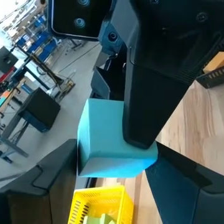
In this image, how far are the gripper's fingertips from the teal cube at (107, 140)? 29mm
